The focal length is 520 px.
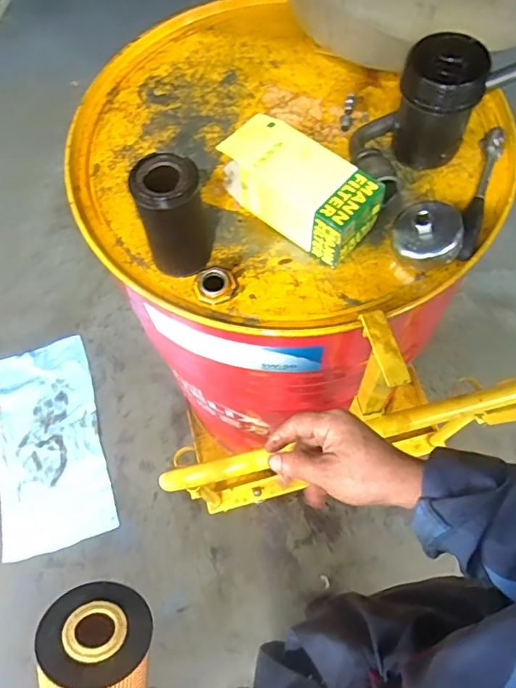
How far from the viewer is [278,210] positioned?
1.930 ft

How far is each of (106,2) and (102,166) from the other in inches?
80.96

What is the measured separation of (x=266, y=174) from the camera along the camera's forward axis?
0.566m

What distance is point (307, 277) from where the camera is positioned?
0.598 m

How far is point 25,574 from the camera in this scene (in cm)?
133.9

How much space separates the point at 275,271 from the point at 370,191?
0.449 feet

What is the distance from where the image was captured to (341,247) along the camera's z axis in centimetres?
56.5

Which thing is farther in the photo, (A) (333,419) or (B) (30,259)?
(B) (30,259)

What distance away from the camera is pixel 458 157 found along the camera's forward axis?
0.657 metres

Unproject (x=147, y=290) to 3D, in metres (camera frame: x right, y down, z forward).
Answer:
(-0.127, -0.062, 0.592)

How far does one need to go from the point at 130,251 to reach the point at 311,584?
1.014 m

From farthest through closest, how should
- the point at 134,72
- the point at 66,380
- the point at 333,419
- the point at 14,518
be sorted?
the point at 66,380 → the point at 14,518 → the point at 134,72 → the point at 333,419

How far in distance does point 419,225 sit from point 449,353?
41.49 inches

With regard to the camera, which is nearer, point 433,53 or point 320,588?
point 433,53

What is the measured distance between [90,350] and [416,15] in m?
1.286

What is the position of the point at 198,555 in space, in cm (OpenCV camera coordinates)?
(-15.2, 54.7, 132.9)

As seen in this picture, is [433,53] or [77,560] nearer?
[433,53]

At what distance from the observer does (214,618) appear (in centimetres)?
127.6

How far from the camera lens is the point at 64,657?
0.315m

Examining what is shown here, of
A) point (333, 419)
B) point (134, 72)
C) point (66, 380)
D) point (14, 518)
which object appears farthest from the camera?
point (66, 380)

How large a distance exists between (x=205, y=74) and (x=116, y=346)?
99.1 centimetres

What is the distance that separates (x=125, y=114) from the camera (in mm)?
709

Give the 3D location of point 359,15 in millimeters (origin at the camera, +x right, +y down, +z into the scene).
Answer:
(118, -382, 598)
